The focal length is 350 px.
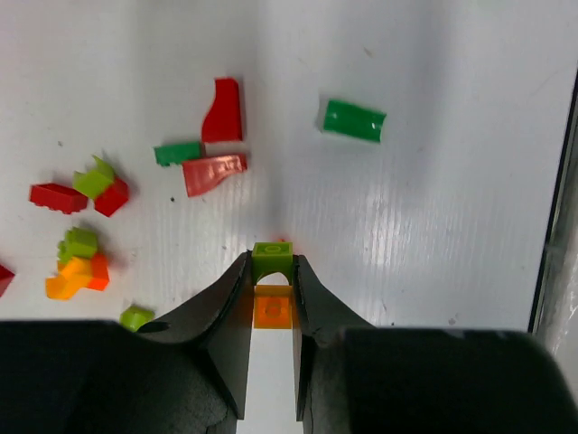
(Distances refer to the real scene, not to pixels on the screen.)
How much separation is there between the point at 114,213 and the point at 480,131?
0.697 feet

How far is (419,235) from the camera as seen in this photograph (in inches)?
7.97

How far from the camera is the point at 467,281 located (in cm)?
20.6

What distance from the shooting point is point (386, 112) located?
19.1cm

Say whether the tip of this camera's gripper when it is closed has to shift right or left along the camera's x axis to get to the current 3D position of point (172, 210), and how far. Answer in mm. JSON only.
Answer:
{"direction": "left", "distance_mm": 61}

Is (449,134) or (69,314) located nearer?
(449,134)

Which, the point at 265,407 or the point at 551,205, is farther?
the point at 551,205

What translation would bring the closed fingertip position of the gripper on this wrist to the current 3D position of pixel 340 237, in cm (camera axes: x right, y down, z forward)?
(3.6, -0.7, 5.5)

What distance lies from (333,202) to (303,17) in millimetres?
99

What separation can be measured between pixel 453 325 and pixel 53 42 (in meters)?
0.279

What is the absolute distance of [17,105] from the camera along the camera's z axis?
0.649ft

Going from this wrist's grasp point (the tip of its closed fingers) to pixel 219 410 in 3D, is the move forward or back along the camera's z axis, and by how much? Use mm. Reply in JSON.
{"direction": "back", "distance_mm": 93}

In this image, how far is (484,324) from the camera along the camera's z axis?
0.690 ft

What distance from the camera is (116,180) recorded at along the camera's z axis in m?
0.198

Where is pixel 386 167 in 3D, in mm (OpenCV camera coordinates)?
(55, -29, 196)

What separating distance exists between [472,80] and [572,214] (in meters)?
0.093

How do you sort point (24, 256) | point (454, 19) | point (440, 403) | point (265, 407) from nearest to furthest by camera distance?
1. point (440, 403)
2. point (265, 407)
3. point (454, 19)
4. point (24, 256)

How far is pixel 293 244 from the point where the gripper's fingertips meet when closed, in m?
0.057

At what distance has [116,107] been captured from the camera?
0.196 metres

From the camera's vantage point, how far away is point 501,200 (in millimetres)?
197

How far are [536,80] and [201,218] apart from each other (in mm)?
196

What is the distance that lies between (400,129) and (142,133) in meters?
0.143

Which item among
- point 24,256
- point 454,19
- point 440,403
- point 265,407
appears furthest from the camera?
point 24,256

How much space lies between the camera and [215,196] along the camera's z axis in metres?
0.203

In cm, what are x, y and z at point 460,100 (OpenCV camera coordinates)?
(9.3, -6.4, 18.8)

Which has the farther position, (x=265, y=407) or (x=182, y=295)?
(x=182, y=295)

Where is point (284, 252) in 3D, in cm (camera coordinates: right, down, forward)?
(-0.1, 1.3, 14.3)
